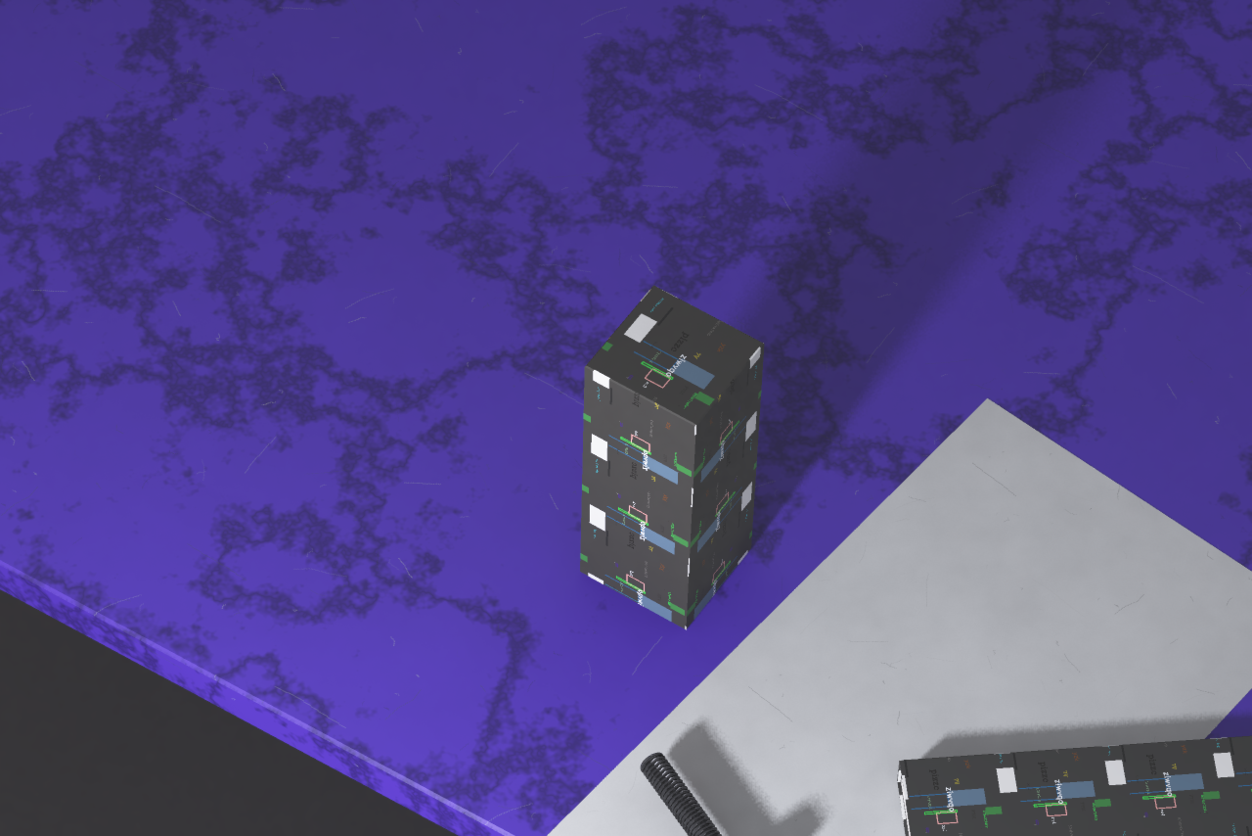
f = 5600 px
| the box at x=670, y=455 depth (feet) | 10.2 |
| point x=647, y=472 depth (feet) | 10.3 |
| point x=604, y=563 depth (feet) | 10.6 |
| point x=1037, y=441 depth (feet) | 10.9 |
